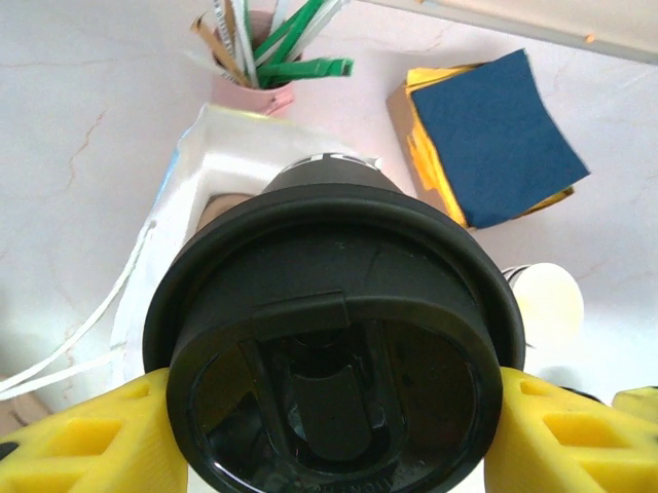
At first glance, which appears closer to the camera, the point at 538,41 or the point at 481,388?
the point at 481,388

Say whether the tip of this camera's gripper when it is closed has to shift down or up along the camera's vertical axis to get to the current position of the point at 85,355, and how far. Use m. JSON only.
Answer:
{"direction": "down", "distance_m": 0.080}

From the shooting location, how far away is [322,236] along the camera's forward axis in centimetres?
7.9

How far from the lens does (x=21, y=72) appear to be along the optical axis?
444mm

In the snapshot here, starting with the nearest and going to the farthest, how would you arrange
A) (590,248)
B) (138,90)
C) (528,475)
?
(528,475) < (138,90) < (590,248)

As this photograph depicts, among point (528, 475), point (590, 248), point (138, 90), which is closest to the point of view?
point (528, 475)

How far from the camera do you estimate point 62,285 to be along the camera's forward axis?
1.386 feet

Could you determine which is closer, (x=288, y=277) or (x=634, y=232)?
(x=288, y=277)

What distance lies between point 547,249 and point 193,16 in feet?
1.918

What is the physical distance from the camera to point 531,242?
0.592 metres

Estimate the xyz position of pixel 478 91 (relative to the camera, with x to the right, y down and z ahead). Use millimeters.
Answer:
(199, -206, 538)

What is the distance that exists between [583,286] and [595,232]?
92mm

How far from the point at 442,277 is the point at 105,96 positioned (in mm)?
510

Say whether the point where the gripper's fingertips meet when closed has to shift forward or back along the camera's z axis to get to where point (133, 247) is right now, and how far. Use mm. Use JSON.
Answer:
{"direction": "forward", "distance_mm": 353}

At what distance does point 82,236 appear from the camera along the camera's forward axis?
1.427 feet

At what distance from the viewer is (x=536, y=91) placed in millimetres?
563

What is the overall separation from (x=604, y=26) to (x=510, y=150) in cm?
36.3

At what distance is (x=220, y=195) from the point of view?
1.305ft

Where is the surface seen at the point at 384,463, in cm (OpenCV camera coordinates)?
(1.1, 4.6, 8.5)

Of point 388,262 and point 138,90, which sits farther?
point 138,90

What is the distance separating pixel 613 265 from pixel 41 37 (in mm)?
837

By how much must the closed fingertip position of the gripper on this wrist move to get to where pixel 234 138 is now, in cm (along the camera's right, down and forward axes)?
(-6.0, -10.1, 15.6)

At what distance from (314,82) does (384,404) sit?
1.724 feet

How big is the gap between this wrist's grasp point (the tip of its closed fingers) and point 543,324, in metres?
0.385

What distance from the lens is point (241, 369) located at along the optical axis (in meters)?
0.077

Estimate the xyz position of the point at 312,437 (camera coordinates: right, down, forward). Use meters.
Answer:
(-0.004, 0.039, 0.082)

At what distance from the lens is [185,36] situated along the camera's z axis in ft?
1.644
